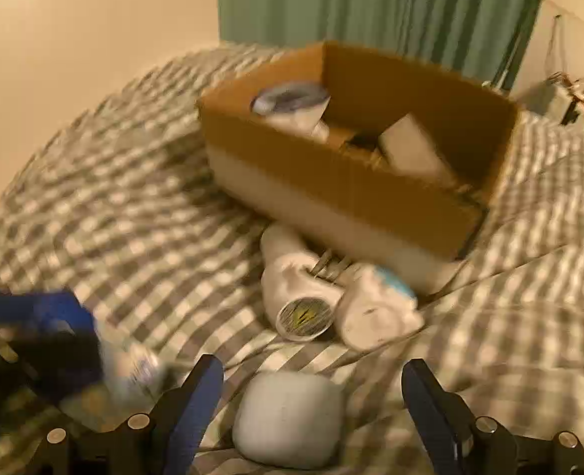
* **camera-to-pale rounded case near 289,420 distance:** 12cm
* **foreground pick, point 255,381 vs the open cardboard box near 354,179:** point 255,381
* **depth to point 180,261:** 21cm
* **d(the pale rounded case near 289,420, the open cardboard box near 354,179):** 13cm
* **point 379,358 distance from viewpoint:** 15cm
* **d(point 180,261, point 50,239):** 10cm
